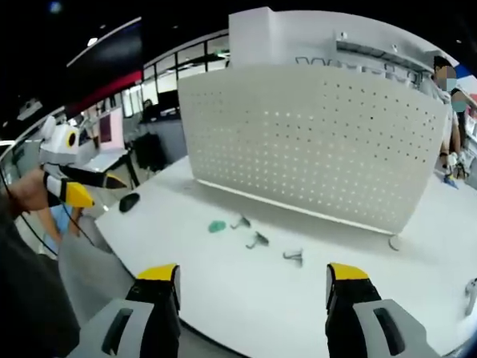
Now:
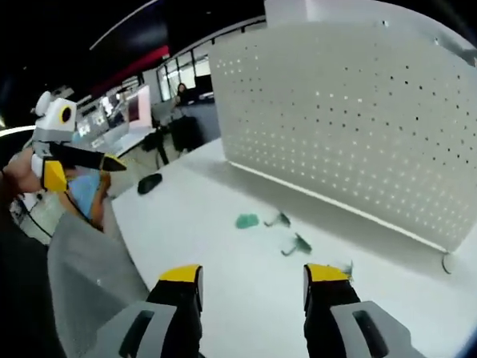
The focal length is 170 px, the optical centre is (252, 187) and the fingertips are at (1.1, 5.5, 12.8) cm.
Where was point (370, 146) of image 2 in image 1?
[319, 153]
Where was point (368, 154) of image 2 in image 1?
[318, 158]
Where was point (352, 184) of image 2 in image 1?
[307, 184]
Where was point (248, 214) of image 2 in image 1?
[217, 221]
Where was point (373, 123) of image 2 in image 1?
[321, 134]
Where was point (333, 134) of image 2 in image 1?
[287, 147]
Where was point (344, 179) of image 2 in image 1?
[300, 181]
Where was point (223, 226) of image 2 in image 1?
[197, 232]
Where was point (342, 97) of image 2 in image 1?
[295, 115]
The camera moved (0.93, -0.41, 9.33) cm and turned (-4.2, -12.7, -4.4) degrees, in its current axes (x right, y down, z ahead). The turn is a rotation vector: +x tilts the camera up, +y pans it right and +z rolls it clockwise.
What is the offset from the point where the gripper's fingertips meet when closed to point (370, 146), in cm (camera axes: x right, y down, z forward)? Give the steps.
Match in image 1: (319, 153)
Lens distortion: too large to triangulate
Depth by eye ≈ 23.6 cm
Right of the camera ≈ 20.3 cm
Down from the camera ≈ -7.0 cm
From the fingertips = (right, down, depth) - fingertips = (20.3, -7.0, 23.6) - (1.1, 5.5, 12.8) = (19.2, -12.5, 10.8) cm
Between the fingers? no
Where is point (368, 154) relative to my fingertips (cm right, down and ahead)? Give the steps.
Match in image 1: (318, 158)
Lens distortion: too large to triangulate
Depth by eye ≈ 24.4 cm
Right of the camera ≈ 20.4 cm
Down from the camera ≈ -5.8 cm
From the fingertips = (right, down, depth) - fingertips = (20.4, -5.8, 24.4) - (1.1, 5.5, 12.8) = (19.3, -11.3, 11.6) cm
Between the fingers? no
